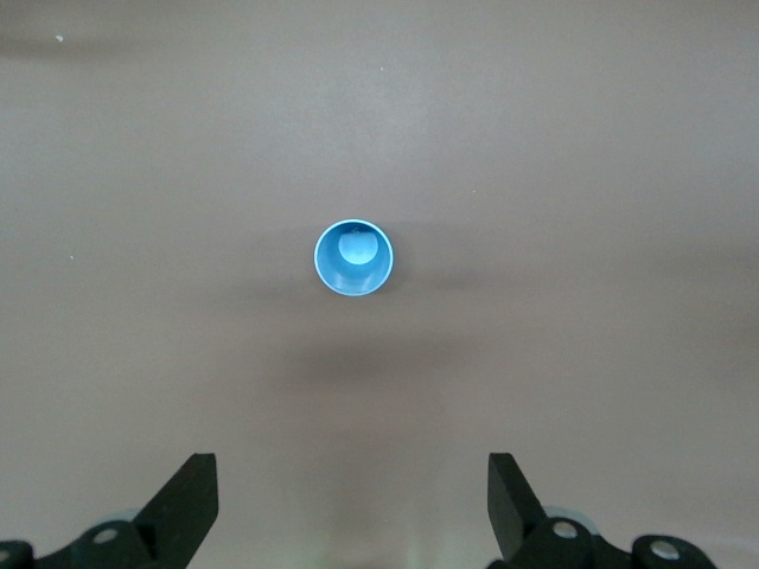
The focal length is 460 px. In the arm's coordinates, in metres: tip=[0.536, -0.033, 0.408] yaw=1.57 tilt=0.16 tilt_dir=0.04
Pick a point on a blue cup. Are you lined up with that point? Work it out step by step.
Blue cup: at (354, 249)
Where the gripper would land: (372, 257)
Error right in the picture ≈ -0.022 m
Error up in the picture ≈ 0.010 m
Picture right, in the arm's axes = (cos(yaw), sin(yaw)) = (cos(1.57), sin(1.57)) = (0.001, 1.000)
Picture up, in the arm's axes = (-sin(yaw), cos(yaw)) = (-1.000, 0.001)
Move = error right * picture right + error up * picture up = -0.022 * (0.001, 1.000) + 0.010 * (-1.000, 0.001) = (-0.010, -0.022) m
Target = tip + move = (0.536, -0.033) + (-0.010, -0.022) = (0.526, -0.055) m
Distance to move = sqrt((-0.010)^2 + (-0.022)^2) = 0.024 m
Lined up (within 0.02 m)? 0.024 >= 0.02, so no
